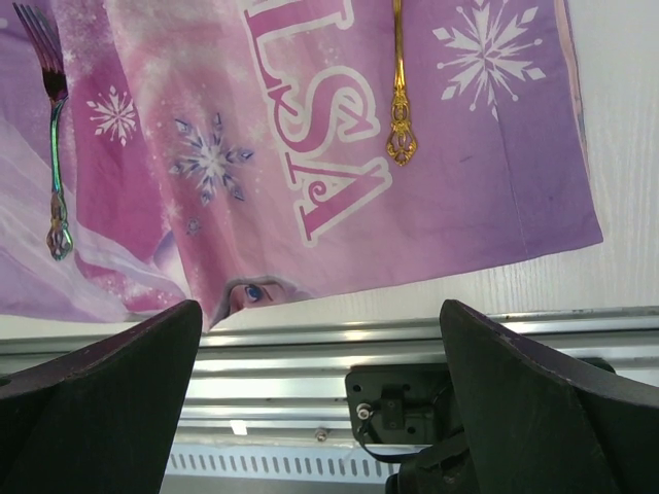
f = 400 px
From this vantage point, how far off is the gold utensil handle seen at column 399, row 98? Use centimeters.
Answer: 27
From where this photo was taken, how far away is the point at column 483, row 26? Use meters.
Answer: 0.25
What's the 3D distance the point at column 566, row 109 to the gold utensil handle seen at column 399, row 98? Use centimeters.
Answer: 11
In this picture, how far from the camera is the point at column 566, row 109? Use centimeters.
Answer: 25
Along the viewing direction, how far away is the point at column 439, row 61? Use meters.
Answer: 0.26
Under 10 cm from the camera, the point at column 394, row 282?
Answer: no
